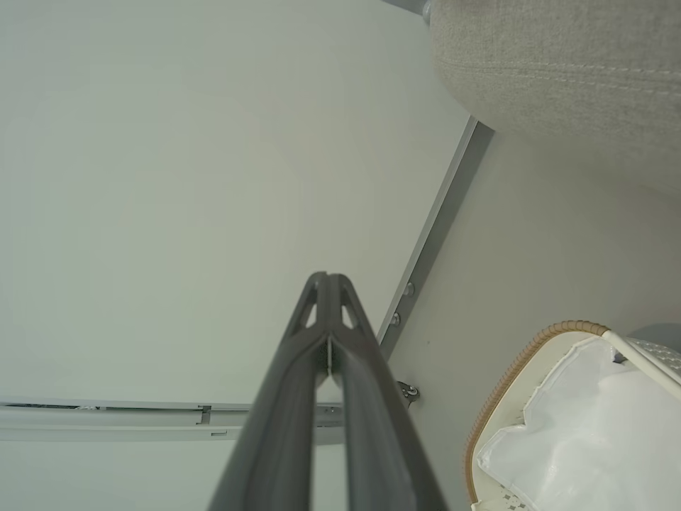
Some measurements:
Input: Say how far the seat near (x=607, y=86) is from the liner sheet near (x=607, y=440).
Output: Around 40.2 cm
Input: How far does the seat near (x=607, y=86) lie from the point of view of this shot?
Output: Around 19.2 cm
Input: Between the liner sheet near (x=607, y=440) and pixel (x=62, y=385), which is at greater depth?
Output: Pixel (x=62, y=385)
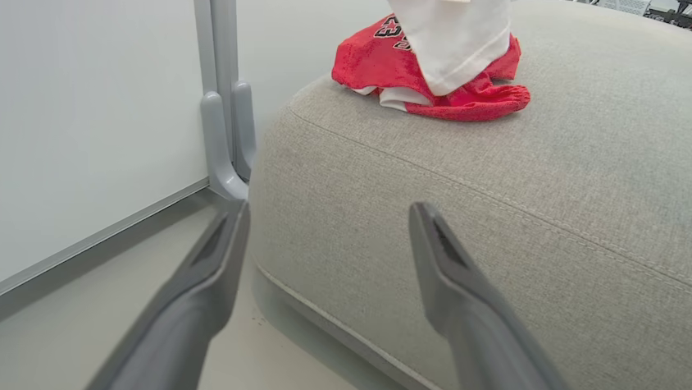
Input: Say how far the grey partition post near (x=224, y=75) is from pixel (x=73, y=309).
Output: Around 45.6 cm
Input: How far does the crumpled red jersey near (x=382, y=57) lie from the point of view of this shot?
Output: Around 42.0 cm
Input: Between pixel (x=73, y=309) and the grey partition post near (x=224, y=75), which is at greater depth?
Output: The grey partition post near (x=224, y=75)
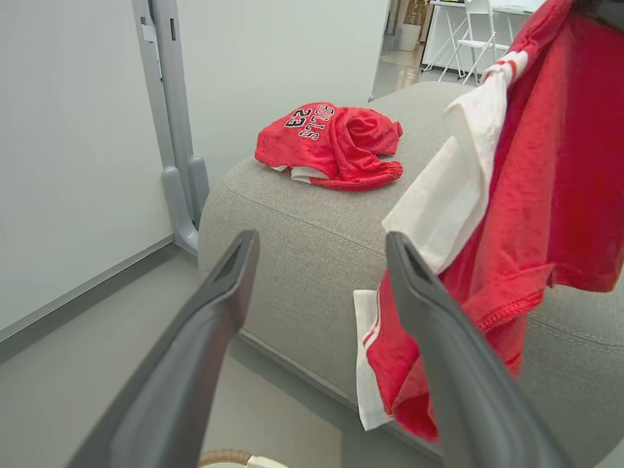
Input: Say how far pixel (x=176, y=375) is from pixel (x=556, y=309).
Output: Around 34.3 cm
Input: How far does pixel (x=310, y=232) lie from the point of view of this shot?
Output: Around 38.3 cm
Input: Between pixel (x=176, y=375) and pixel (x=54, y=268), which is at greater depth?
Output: Pixel (x=54, y=268)
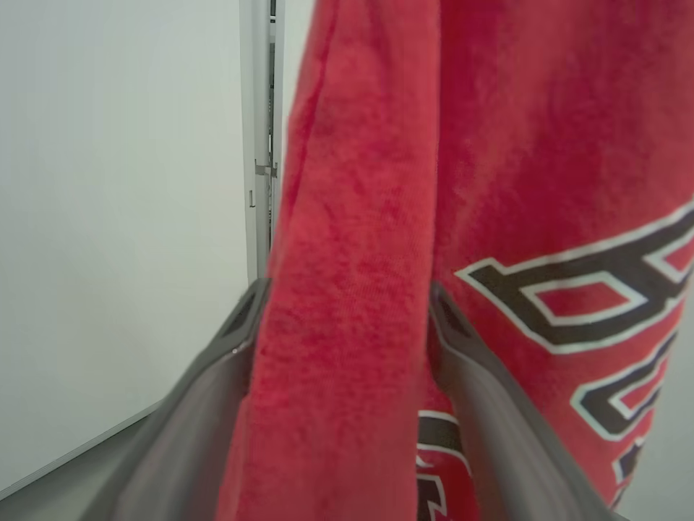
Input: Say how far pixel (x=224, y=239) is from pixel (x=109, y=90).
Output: Around 30.9 cm
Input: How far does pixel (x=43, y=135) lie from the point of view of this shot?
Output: Around 39.2 cm
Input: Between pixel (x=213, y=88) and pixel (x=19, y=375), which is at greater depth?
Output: Pixel (x=213, y=88)
